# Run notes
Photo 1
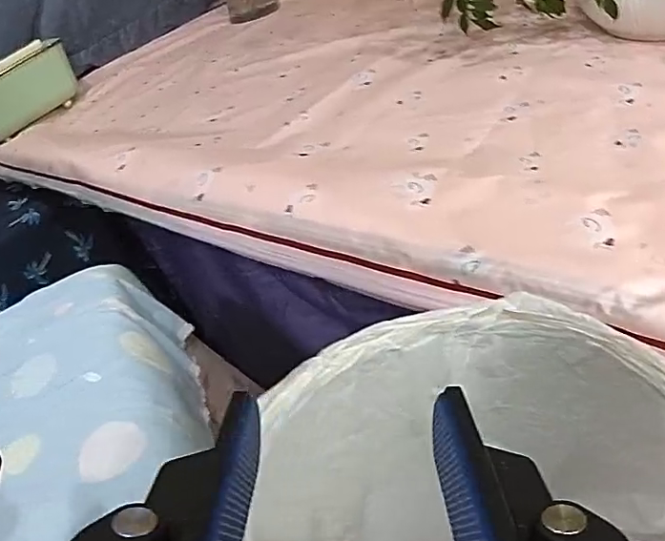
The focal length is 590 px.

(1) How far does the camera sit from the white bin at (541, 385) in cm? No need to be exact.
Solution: 32 cm
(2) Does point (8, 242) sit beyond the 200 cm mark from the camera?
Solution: no
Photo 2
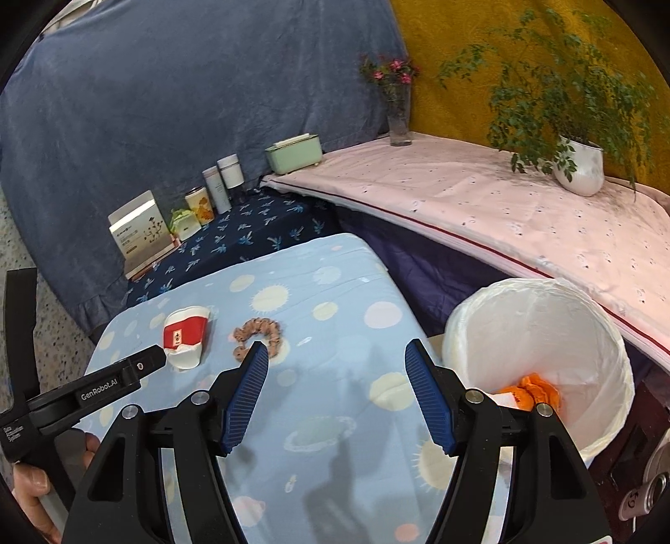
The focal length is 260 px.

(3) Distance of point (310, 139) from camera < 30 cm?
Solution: no
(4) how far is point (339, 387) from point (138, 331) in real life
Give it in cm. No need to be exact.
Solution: 44 cm
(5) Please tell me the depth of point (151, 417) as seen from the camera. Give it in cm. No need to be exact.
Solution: 6 cm
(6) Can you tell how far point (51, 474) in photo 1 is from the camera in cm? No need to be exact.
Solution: 33 cm
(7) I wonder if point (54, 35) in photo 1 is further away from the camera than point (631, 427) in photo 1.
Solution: yes
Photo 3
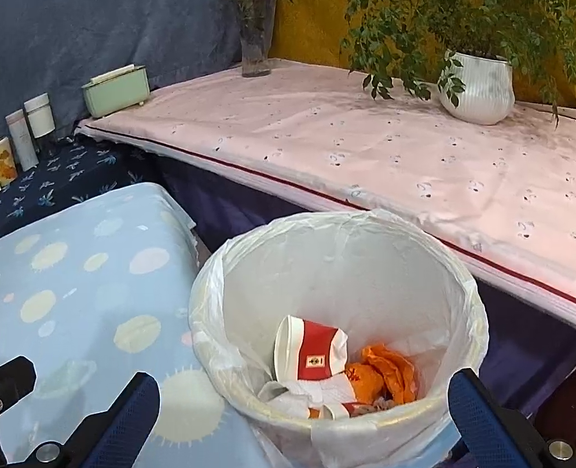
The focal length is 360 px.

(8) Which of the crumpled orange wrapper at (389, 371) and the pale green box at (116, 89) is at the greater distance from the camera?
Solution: the pale green box
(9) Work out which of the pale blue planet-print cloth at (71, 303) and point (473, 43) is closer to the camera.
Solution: the pale blue planet-print cloth at (71, 303)
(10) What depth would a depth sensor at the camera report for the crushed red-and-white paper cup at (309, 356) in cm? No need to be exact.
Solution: 42 cm
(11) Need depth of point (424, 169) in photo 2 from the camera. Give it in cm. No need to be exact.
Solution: 65 cm
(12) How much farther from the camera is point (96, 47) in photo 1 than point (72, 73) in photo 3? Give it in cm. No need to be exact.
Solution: 17 cm
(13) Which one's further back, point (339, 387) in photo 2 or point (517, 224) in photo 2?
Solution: point (517, 224) in photo 2
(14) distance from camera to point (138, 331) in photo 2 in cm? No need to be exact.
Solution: 41 cm
